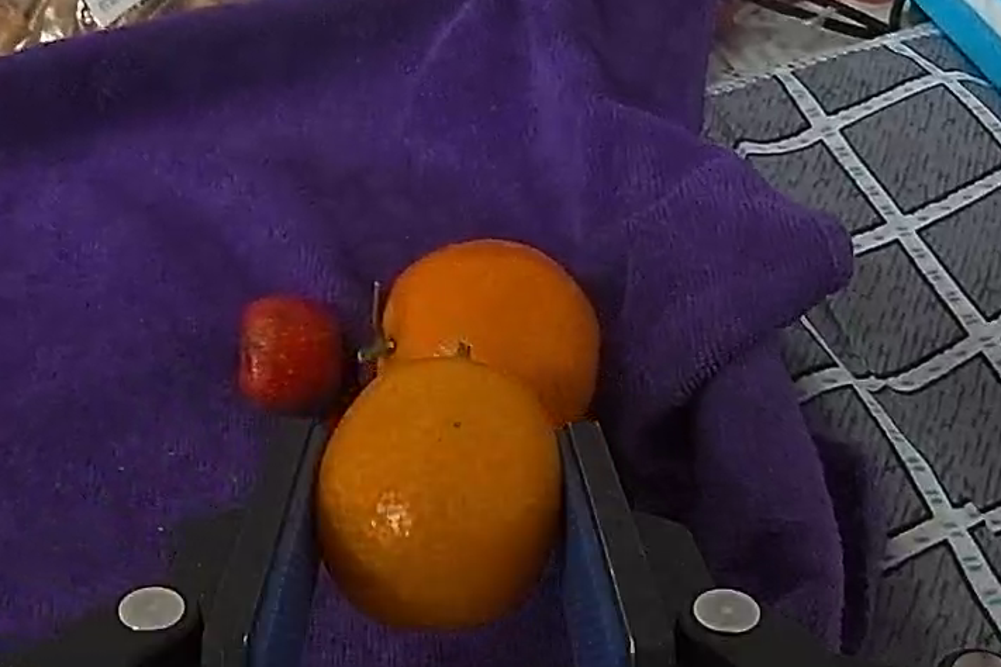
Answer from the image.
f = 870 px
Input: If I push the small red fruit seen at (x=293, y=345) from its left side, will it move toward the centre or away from the centre of the photo?
A: toward the centre
B: away from the centre
Output: A
Input: Does the small red fruit seen at (x=293, y=345) lie within pixel columns width / 2 to width?
A: no
B: yes
Output: A
Input: If the two objects were slid sideways until they lined up along the camera's line of sight, which would block the other from view, the small red fruit seen at (x=293, y=345) or the orange seen at (x=441, y=477)?
A: the orange
B: the small red fruit
Output: A
